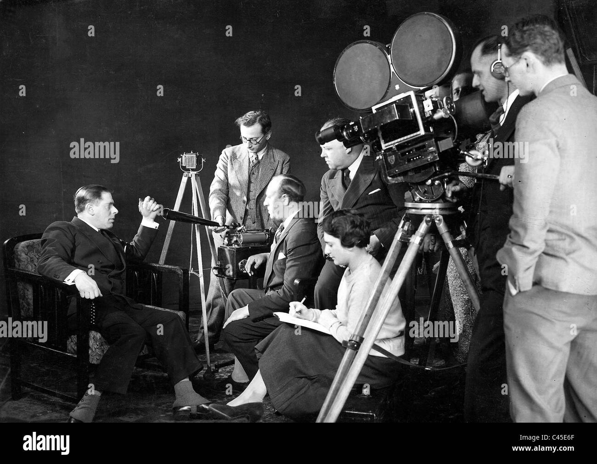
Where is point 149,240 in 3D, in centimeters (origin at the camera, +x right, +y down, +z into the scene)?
(-99, 6, 378)

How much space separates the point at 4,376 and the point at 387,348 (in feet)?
8.17

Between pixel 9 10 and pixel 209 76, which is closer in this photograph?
pixel 9 10

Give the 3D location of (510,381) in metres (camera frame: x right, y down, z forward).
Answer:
(0.81, 0.57, 2.17)

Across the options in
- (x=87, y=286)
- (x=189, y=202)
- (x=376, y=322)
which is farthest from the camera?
(x=189, y=202)

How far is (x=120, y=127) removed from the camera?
187 inches

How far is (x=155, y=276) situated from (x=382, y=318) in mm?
1886

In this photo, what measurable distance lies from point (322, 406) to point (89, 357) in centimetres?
146

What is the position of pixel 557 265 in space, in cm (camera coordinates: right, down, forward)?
(96, 12, 211)

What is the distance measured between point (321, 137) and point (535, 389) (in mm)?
1399

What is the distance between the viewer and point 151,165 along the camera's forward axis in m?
5.01

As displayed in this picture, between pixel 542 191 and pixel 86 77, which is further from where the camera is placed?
pixel 86 77

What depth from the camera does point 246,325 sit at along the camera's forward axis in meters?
3.41

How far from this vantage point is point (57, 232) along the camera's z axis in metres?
3.39

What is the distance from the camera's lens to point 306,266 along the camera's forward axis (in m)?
3.48

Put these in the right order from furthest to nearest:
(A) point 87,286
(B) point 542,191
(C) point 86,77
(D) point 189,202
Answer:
(D) point 189,202 → (C) point 86,77 → (A) point 87,286 → (B) point 542,191

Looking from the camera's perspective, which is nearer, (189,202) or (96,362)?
(96,362)

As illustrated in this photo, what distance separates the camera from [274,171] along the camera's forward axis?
4387mm

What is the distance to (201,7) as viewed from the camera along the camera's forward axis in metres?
4.81

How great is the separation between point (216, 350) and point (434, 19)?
2842 millimetres

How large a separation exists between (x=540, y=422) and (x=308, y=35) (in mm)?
3880

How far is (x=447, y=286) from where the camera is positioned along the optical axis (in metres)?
4.05

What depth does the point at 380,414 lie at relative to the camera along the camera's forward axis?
106 inches
